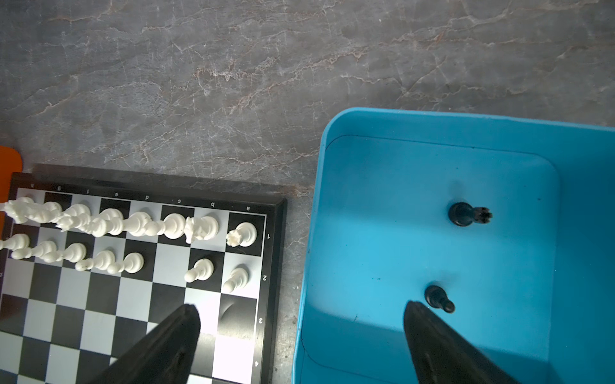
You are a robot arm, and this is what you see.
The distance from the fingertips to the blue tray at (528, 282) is 18.8 centimetres.
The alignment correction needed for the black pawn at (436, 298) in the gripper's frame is 10.4 centimetres to the right and 5.3 centimetres down.
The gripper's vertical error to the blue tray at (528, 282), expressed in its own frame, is 4.4 centimetres down.
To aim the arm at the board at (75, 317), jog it 20.0 centimetres to the left and 9.6 centimetres down.
